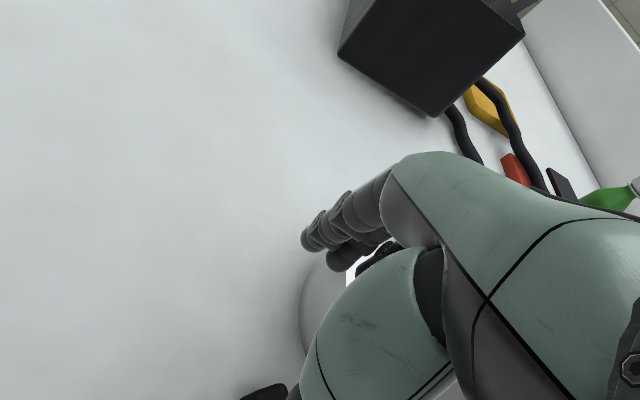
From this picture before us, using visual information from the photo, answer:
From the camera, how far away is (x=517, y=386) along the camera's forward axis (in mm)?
60

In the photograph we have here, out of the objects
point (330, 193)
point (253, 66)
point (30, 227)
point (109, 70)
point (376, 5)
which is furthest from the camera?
point (376, 5)

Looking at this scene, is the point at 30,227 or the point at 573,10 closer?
the point at 30,227

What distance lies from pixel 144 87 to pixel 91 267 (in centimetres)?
13.4

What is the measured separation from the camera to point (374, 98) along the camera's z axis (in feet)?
1.58

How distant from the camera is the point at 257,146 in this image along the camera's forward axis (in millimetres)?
328

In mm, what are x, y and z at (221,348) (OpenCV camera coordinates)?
(-52, 78, 230)

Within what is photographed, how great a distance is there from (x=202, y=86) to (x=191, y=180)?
3.50 inches

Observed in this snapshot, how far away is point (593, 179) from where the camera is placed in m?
0.86

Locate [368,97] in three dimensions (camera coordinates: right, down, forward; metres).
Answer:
(0.053, -0.111, 0.475)

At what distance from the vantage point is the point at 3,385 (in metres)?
0.17

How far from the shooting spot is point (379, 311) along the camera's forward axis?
88 millimetres

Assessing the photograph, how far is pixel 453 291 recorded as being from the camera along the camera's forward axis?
76 millimetres

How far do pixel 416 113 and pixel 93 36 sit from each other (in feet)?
1.17

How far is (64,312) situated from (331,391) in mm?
154

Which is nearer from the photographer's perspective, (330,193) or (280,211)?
(280,211)

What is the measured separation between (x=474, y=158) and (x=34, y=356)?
47.7cm

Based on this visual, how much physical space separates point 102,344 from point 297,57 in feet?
1.05

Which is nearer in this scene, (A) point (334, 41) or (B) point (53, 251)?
(B) point (53, 251)

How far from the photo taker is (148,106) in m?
0.29

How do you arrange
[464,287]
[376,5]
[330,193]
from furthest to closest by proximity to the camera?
[376,5] → [330,193] → [464,287]

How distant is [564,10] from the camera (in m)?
1.07

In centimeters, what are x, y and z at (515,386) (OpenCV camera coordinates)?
(2.7, 2.6, 6.0)
